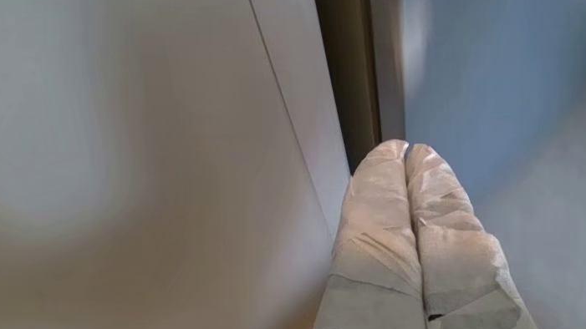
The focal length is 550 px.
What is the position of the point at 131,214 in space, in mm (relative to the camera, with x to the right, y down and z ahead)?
(-151, 47, 533)

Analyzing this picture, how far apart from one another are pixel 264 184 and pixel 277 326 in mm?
409

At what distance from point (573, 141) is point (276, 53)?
895mm

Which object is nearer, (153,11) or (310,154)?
(153,11)

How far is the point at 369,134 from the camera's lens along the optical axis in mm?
719

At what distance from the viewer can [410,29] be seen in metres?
0.517

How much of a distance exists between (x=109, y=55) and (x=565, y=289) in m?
0.953

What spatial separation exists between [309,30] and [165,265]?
0.978 feet

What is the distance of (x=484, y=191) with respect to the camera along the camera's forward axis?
3.460 ft

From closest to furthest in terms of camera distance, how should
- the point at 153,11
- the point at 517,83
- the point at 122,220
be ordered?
the point at 153,11 → the point at 122,220 → the point at 517,83

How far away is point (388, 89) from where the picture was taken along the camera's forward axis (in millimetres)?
608

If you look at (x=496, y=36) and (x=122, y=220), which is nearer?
(x=122, y=220)

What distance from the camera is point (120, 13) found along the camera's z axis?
40.2cm

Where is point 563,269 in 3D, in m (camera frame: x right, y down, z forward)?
(0.537, 0.208, 1.038)

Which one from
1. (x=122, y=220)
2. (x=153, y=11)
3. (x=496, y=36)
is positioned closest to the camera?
(x=153, y=11)

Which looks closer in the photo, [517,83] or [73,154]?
[73,154]

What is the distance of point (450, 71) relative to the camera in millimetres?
627

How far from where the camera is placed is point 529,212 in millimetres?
1106

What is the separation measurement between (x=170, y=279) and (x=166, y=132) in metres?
0.216

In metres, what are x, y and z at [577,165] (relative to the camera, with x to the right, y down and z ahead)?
(0.613, 0.001, 1.136)

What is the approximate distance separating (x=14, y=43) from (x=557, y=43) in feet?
2.422

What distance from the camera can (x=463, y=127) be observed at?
75.8 cm

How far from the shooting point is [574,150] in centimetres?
115.3
